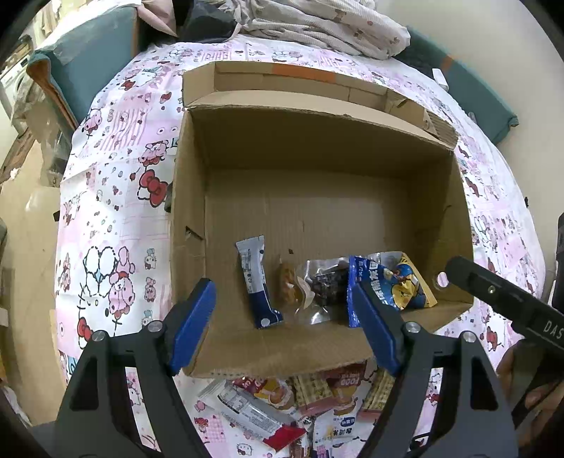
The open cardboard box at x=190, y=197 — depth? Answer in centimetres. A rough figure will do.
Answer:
Close to 15 centimetres.
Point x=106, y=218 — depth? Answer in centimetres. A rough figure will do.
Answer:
Close to 21 centimetres.
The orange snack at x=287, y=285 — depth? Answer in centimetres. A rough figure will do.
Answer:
Close to 21 centimetres.
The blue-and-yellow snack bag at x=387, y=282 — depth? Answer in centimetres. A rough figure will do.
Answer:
Close to 20 centimetres.
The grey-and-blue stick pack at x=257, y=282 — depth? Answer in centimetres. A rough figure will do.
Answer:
Close to 20 centimetres.
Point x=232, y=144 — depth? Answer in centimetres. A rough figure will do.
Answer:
Close to 18 centimetres.
